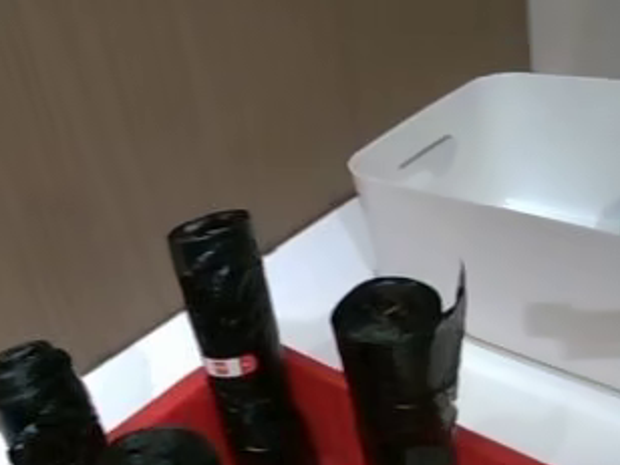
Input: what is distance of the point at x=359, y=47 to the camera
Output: 72.8 cm
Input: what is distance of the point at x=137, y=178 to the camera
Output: 59.4 cm
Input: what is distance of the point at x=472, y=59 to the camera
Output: 85.0 cm
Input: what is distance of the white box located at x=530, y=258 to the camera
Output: 47.6 cm
